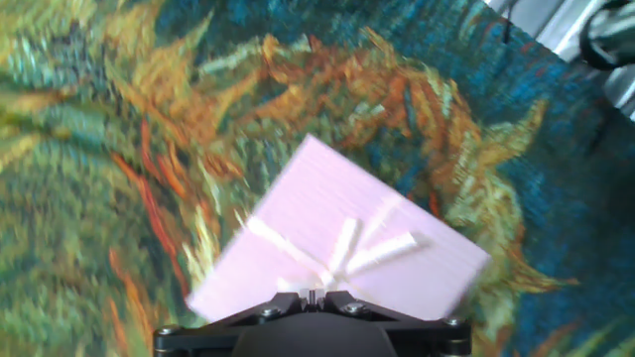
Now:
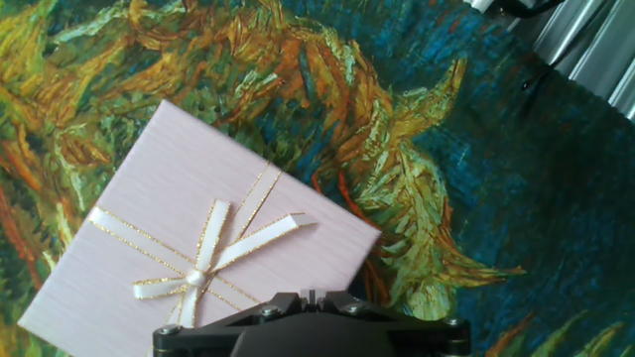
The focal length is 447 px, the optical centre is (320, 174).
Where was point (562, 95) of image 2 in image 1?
[624, 135]
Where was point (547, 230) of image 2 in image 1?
[601, 250]
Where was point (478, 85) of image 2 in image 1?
[555, 123]
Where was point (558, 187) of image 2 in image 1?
[614, 214]
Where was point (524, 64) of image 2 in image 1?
[595, 106]
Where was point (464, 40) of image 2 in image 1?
[548, 84]
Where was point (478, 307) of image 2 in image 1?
[538, 311]
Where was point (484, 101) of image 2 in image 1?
[558, 137]
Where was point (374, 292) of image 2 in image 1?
hidden
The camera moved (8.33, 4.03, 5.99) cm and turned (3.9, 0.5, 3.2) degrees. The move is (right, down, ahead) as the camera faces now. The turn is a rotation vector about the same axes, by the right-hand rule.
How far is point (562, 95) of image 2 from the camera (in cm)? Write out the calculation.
In image 1: (624, 135)
Lens distortion: small
Corrected for the turn = (624, 135) rotated by (-3.9, -0.5, -3.2) degrees = (615, 149)
Disparity in y = 149 - 95 = 54 px
Pixels from centre = 149 - 174 = -25 px
Depth = (focal length * move down - pixels from centre * move ahead) / disparity = (447 * 4.03 - (-25) * 5.99) / 54 = (1801.41 - (-149.75)) / 54 = 1951.16 / 54 = 36.1 cm
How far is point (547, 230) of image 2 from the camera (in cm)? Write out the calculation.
In image 1: (601, 250)
Lens distortion: small
Corrected for the turn = (601, 250) rotated by (-3.9, -0.5, -3.2) degrees = (604, 265)
Disparity in x = 604 - 547 = 57 px
Pixels from centre = 604 - 320 = 284 px
Depth = (focal length * move right - pixels from centre * move ahead) / disparity = (447 * 8.33 - 284 * 5.99) / 57 = (3723.51 - 1701.16) / 57 = 2022.35 / 57 = 35.5 cm
